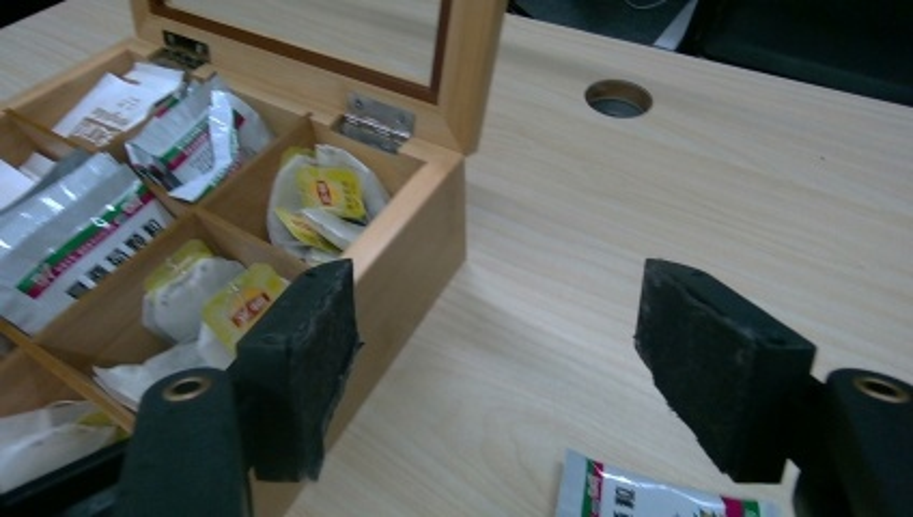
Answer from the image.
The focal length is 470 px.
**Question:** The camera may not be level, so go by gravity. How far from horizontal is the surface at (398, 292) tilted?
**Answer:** About 90°

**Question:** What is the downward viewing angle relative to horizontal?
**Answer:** About 52°

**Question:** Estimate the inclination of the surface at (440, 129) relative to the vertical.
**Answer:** About 26°

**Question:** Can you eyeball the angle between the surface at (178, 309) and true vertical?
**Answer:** About 22°

